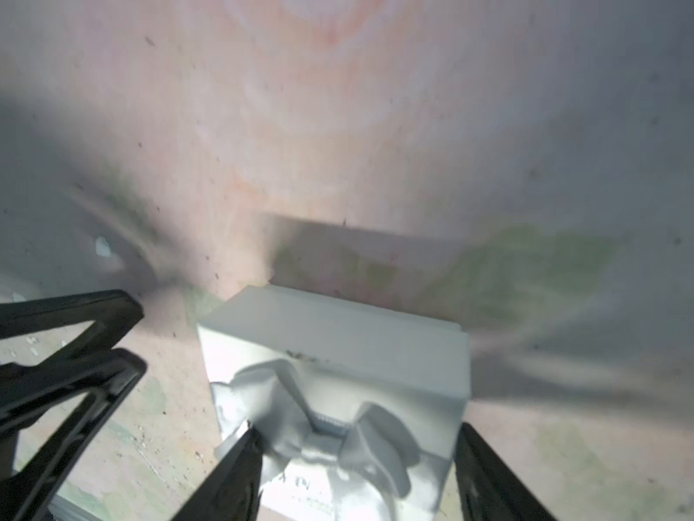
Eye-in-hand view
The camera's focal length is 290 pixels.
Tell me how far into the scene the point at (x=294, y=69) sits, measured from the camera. around 0.084 m
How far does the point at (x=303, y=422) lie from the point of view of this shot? around 0.083 m
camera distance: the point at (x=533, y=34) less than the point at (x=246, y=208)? yep
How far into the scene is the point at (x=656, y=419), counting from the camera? around 0.085 m
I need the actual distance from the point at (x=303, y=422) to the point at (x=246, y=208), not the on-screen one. around 0.068 m
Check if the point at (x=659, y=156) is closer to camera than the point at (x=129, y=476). yep
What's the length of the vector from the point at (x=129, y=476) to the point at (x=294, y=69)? around 0.294 m
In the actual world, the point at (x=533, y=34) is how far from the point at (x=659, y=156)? around 0.038 m
